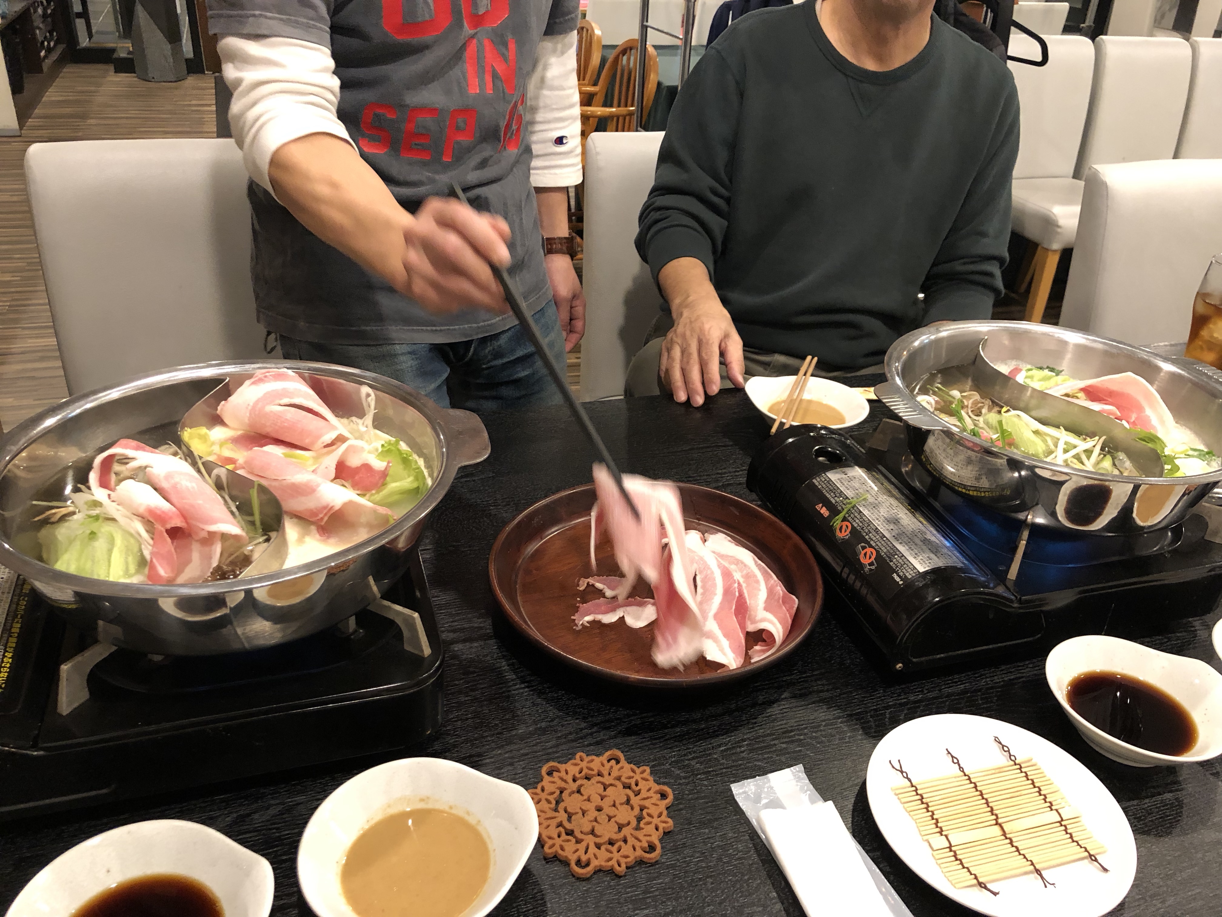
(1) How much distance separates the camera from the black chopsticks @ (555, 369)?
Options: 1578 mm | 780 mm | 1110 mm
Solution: 780 mm
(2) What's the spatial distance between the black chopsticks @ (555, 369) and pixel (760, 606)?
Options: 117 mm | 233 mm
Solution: 233 mm
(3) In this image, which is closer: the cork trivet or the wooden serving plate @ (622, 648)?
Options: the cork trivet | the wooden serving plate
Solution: the cork trivet
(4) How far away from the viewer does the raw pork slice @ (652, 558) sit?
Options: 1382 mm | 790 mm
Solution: 790 mm
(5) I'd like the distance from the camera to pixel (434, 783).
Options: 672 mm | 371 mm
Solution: 672 mm
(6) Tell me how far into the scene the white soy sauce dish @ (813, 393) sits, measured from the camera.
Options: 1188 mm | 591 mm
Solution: 1188 mm
